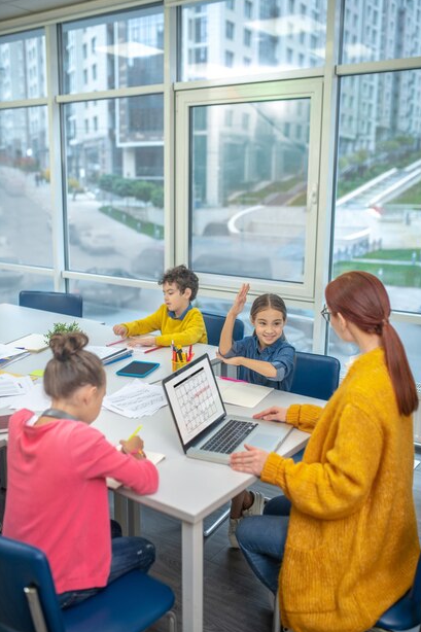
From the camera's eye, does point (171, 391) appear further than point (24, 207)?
No

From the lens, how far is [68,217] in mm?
5786

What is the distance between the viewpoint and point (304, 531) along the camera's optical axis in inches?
69.3

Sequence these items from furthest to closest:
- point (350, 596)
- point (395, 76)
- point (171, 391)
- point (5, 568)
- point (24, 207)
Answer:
point (24, 207)
point (395, 76)
point (171, 391)
point (350, 596)
point (5, 568)

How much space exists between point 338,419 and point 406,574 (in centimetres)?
52

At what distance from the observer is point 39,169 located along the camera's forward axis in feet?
19.2

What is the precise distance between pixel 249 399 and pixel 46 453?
114cm

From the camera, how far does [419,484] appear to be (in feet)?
11.4

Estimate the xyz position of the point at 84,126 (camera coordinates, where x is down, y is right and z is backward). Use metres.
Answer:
(-1.76, -1.16, -5.46)

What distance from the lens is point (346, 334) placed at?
182 centimetres

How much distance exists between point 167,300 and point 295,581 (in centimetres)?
202

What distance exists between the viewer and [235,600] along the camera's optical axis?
8.09 feet

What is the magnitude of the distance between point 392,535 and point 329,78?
313 cm

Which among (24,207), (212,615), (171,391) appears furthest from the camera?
(24,207)

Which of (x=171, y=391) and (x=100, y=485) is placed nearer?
(x=100, y=485)

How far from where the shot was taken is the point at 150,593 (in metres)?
1.74

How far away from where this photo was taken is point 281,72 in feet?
13.7

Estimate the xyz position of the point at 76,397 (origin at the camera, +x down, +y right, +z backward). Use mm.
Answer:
(239, -390, -1722)

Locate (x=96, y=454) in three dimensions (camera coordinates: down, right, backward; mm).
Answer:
(378, -312, -1614)

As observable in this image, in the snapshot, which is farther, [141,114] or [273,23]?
[141,114]

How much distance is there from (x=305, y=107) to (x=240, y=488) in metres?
3.13

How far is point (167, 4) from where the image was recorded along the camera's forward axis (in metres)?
4.54

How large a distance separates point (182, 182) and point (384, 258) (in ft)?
5.79
